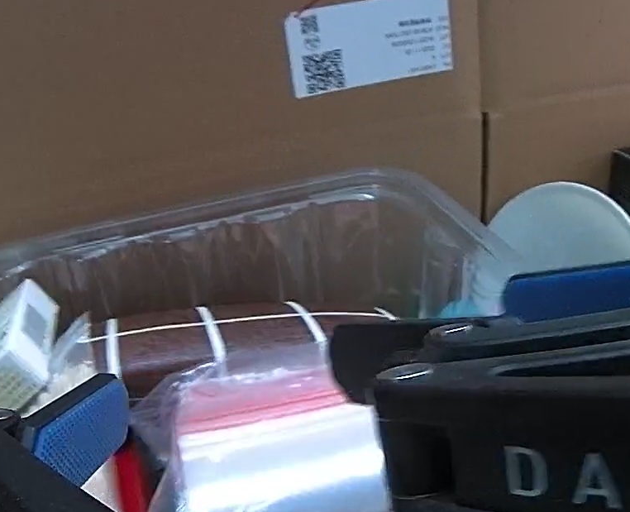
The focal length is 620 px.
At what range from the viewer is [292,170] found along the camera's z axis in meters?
0.286

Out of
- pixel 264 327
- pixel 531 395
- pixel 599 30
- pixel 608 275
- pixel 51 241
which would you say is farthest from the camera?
pixel 599 30

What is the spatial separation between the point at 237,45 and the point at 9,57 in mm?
99

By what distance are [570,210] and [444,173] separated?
0.068m

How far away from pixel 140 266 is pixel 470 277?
144 millimetres

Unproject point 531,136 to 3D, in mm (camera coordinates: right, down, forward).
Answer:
(117, -64, 317)

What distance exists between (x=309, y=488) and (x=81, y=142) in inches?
7.05

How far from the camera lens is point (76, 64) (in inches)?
9.38

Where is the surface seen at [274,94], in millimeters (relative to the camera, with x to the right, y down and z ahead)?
(-18, -71, 268)

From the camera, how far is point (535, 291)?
14.4 centimetres

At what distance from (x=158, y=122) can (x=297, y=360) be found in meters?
0.122

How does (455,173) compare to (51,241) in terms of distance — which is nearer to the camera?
(51,241)

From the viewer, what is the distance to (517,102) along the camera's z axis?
0.304m

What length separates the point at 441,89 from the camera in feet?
0.945

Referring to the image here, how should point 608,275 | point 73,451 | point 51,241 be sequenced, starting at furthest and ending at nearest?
point 51,241 > point 608,275 > point 73,451

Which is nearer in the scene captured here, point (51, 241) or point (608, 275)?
point (608, 275)

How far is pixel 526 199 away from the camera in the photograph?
0.315m

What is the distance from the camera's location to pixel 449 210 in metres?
0.247

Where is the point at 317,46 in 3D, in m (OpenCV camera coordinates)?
(0.001, -0.092, 0.262)

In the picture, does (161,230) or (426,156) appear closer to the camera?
(161,230)

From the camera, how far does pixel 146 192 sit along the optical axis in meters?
0.272

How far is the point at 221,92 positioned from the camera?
0.855 feet

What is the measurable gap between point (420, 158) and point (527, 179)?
70 millimetres
